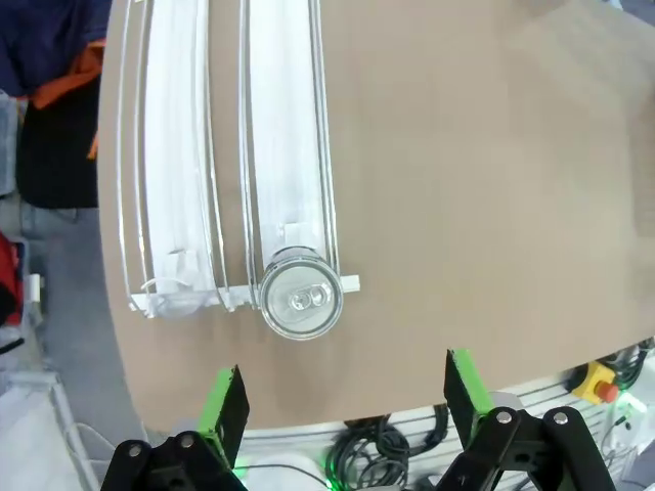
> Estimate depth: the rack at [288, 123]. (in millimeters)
roughly 358 mm
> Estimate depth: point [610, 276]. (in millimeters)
roughly 447 mm
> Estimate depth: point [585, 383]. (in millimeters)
roughly 576 mm
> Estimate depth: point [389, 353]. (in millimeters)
roughly 410 mm
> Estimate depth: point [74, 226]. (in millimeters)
roughly 1174 mm
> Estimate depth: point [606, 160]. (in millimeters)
roughly 424 mm
